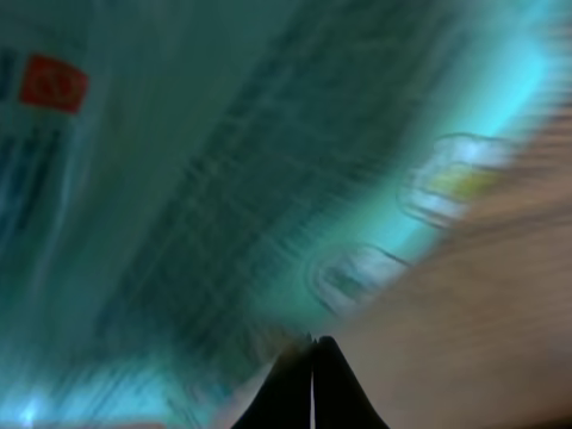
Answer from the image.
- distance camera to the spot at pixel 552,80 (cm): 7.0
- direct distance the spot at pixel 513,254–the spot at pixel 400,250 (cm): 3.6
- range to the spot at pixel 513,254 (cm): 10.3
